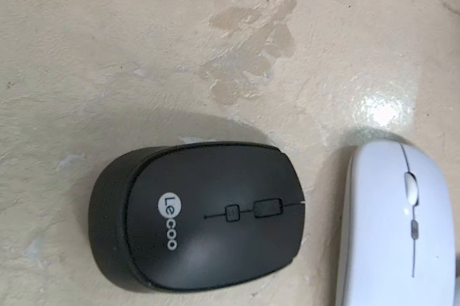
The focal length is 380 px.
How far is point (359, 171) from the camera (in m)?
0.183
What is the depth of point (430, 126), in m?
0.217
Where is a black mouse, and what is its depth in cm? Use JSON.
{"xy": [197, 211], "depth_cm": 15.0}
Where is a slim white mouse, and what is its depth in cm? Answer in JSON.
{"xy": [397, 256], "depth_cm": 17.3}
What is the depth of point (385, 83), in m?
0.215
